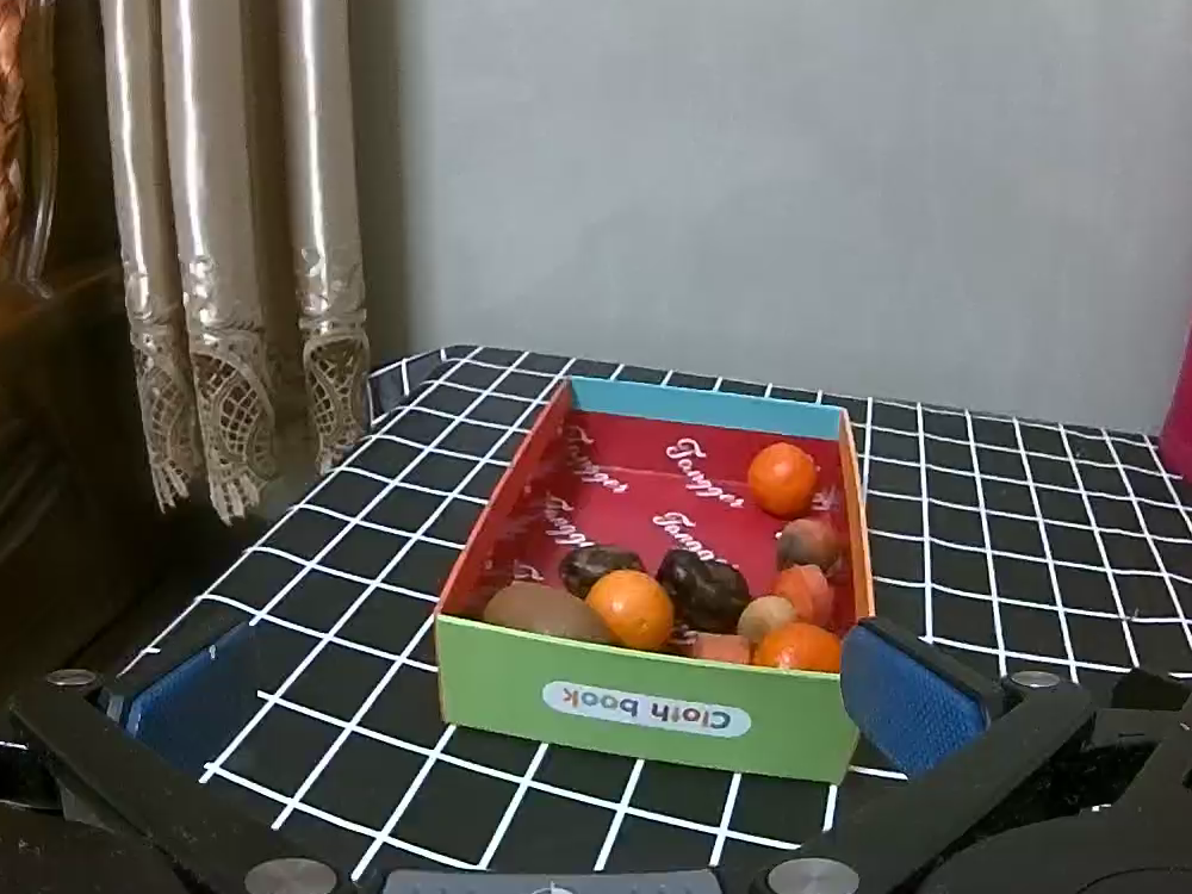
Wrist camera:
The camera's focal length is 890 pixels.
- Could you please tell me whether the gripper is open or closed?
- The gripper is open, with its two jaws spread apart.
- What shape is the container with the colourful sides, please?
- It is a rectangular box with an open top.
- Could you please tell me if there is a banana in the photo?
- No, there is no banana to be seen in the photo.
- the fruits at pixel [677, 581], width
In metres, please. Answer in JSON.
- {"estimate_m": 0.042}
